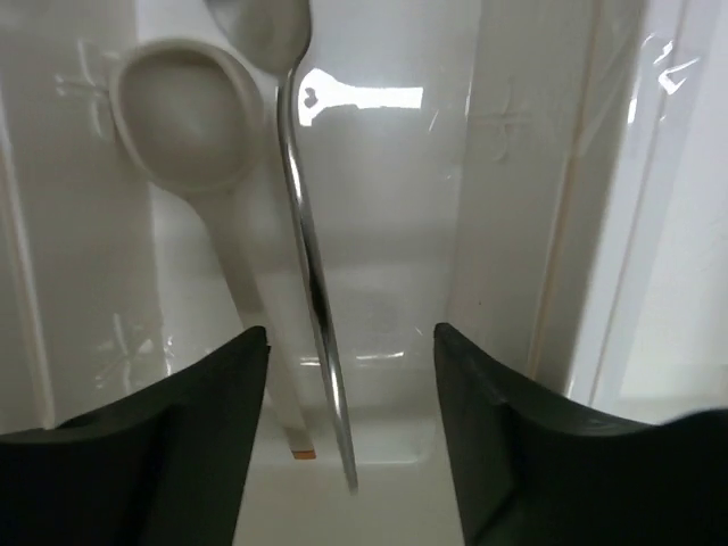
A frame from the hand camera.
Looking at this photo, what's the depth of the spot at pixel x=551, y=216? [inches] No need to be exact. Answer in JSON.
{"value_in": 4}
Of the spot at pixel x=560, y=214 and the spot at pixel x=109, y=31, which one is farther from the camera? Answer in JSON.
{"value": "spot at pixel x=109, y=31"}
need distance the spot at pixel x=109, y=31 to the spot at pixel x=560, y=214
[inches] No need to be exact. Answer in JSON.
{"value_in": 6}
which of the spot at pixel x=400, y=523 and the spot at pixel x=115, y=435 does the camera see from farther away
Answer in JSON.
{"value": "spot at pixel x=400, y=523"}
Calculate the distance from the spot at pixel x=400, y=523 to the spot at pixel x=345, y=224. [inches] No need to be exact. Answer in JSON.
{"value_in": 5}
